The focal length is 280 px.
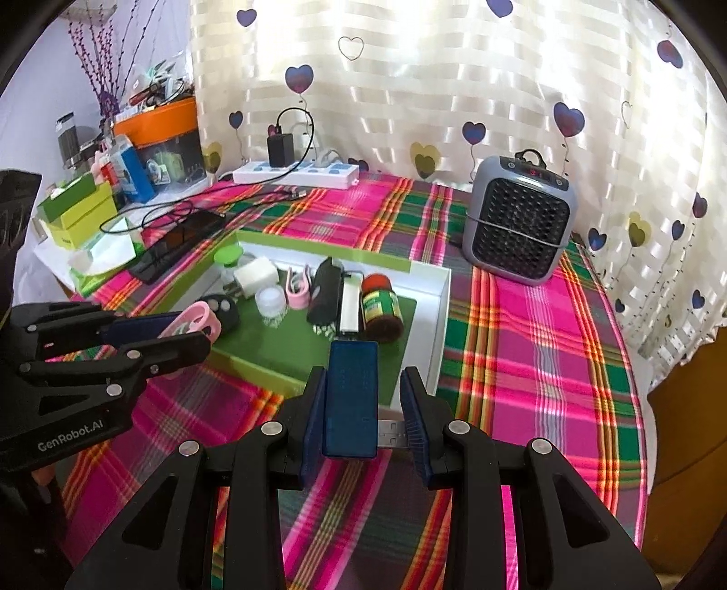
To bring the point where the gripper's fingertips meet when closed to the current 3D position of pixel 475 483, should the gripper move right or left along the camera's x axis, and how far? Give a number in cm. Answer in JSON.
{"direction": "right", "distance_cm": 2.7}

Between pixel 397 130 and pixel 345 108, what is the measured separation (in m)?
0.11

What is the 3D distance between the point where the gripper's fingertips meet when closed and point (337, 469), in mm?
76

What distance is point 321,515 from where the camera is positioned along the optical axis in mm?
134

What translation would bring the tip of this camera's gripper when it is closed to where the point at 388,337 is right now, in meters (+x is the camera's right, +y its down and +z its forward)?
(0.020, -0.010, 0.091)

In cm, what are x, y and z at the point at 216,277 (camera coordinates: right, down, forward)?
(-15.9, -2.9, 27.8)

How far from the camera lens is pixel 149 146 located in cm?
40.6

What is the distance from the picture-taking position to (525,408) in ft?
0.60

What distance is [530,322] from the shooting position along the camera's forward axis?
0.25 metres

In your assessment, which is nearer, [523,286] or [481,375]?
[481,375]

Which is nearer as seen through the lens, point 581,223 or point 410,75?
point 410,75

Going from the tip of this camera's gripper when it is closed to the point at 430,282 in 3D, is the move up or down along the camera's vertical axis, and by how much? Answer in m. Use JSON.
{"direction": "up", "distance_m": 0.058}

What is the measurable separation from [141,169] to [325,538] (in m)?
0.72

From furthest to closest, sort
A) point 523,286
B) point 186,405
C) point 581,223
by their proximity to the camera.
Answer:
point 581,223, point 523,286, point 186,405

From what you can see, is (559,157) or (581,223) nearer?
(559,157)

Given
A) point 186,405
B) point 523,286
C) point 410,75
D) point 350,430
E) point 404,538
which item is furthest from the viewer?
point 410,75

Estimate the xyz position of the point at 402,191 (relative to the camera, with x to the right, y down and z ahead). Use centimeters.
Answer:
(7.2, -19.9, 46.2)

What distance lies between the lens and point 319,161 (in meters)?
0.47

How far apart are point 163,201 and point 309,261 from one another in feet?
1.51

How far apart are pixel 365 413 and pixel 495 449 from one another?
0.176 ft

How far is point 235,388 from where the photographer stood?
193mm

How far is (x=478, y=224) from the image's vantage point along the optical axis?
267mm

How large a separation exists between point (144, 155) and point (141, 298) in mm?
438

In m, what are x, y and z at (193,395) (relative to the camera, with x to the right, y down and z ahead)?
(-0.134, 0.073, 0.185)

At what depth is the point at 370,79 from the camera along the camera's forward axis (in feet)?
1.25

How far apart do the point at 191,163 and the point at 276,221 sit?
0.35 m

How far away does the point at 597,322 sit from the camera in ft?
0.81
